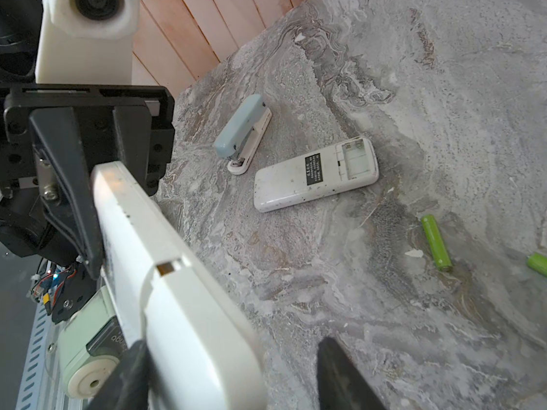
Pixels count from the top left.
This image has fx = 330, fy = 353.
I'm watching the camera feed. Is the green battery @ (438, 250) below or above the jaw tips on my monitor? Above.
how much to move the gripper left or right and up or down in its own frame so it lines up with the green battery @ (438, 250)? 162 millimeters to the right, then 78 millimeters down.
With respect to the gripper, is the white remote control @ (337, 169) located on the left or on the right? Right.
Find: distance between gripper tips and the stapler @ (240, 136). ~331 millimeters.
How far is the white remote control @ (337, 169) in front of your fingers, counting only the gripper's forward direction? ~235 millimeters.
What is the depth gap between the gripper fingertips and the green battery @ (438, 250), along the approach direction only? ~136 millimeters.
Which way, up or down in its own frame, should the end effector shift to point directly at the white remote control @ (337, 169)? Down.
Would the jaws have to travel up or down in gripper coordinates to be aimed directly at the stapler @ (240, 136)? Down.
